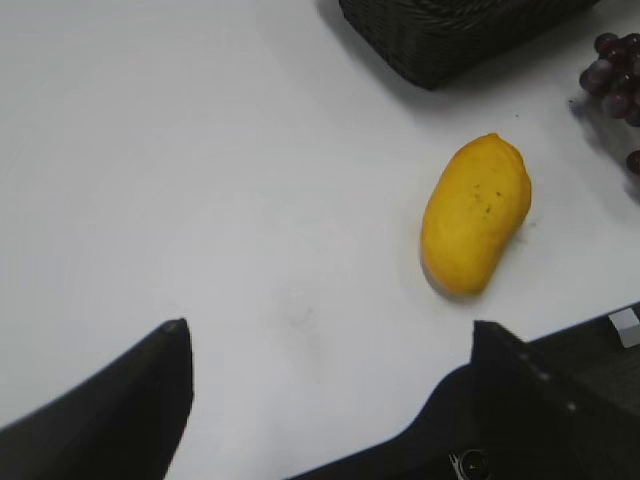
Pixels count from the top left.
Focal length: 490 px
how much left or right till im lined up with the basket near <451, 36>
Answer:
Right 0.09 metres.
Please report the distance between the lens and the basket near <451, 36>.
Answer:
0.36 metres.
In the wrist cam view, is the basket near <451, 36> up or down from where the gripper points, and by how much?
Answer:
Up 0.07 metres.
